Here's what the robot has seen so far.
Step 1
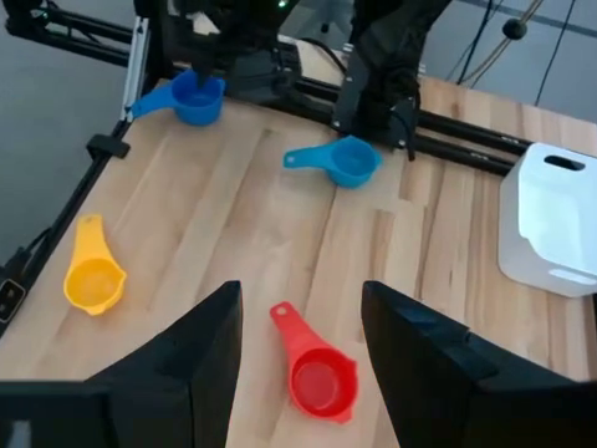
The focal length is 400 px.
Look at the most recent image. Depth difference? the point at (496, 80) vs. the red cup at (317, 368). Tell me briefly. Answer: Looks like 177.1cm.
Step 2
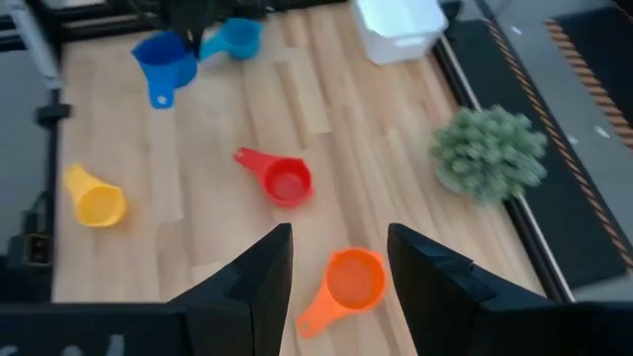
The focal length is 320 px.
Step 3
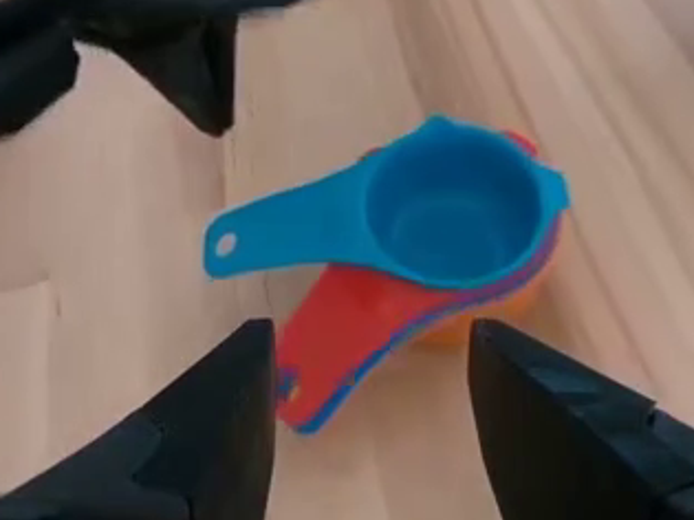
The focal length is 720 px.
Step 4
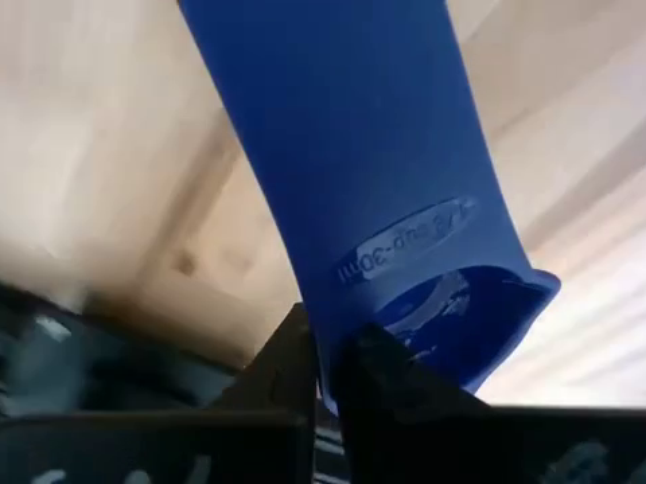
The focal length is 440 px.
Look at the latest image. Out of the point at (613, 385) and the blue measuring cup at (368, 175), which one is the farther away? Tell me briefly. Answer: Farther: the point at (613, 385)
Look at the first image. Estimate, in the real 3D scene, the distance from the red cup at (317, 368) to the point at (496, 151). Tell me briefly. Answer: roughly 48.5cm
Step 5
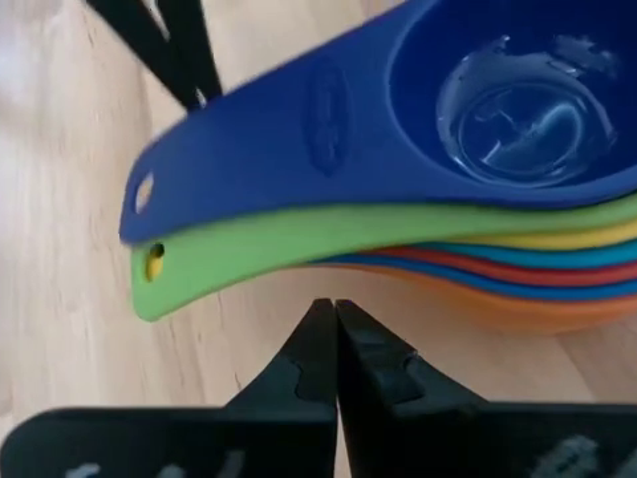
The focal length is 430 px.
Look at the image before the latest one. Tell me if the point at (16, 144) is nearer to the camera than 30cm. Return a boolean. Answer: True
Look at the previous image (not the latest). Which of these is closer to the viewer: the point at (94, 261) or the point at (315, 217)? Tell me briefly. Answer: The point at (315, 217) is nearer the lens.
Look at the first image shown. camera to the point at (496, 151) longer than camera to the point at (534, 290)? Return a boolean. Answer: True
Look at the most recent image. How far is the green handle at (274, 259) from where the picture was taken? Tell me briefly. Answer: That's 8.2cm.
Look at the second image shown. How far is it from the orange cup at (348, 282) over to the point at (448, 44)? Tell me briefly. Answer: My estimate is 52.3cm.
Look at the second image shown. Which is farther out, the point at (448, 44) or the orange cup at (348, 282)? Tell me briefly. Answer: The point at (448, 44) is more distant.
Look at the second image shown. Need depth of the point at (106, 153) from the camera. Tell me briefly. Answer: Roughly 55.2cm from the viewpoint.
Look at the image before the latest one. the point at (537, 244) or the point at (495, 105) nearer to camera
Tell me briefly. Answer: The nearer one is the point at (495, 105).
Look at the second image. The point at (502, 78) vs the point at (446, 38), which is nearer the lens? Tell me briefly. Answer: It looks like the point at (446, 38) is nearer.
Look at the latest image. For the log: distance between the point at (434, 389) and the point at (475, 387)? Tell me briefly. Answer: I get 7.7cm.
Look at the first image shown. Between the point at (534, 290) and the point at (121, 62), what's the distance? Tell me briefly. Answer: My estimate is 74.5cm.
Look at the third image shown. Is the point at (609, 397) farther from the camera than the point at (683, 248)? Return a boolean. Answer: False
